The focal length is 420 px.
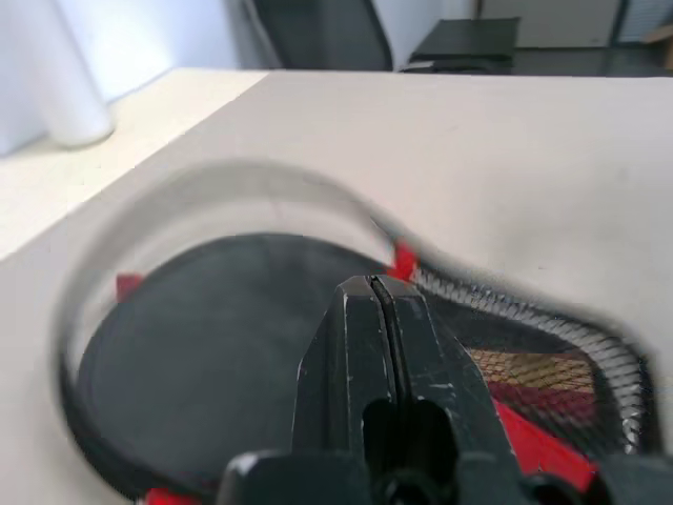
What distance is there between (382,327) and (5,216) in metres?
0.48

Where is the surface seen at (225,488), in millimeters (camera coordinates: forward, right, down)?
(49, -13, 28)

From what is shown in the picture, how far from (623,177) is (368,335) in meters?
0.36

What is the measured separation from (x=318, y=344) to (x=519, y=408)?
0.425 ft

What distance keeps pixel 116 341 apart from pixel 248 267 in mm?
82

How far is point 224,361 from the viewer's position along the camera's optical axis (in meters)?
0.20

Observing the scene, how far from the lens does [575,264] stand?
0.27 metres

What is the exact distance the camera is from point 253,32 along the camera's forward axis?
93.3cm

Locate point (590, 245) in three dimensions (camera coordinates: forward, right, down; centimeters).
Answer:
(27.7, 17.2, -0.7)

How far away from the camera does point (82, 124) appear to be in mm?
523

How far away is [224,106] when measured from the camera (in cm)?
58.6

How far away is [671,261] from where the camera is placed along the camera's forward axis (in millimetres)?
258

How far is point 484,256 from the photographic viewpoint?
0.28 meters

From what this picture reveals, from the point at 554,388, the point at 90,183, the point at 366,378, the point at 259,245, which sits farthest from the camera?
the point at 90,183

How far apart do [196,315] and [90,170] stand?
1.121 feet

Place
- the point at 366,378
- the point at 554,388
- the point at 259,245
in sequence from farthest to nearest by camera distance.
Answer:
the point at 259,245 → the point at 554,388 → the point at 366,378

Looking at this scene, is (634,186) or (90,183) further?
(90,183)

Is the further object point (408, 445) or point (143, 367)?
point (143, 367)

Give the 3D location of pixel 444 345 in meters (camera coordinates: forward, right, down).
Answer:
(0.069, 0.018, 0.015)

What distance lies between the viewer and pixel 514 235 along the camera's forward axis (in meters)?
0.29

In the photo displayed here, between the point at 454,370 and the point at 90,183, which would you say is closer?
the point at 454,370

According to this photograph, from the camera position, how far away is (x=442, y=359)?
6.6cm

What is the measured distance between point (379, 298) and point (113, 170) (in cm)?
47.6
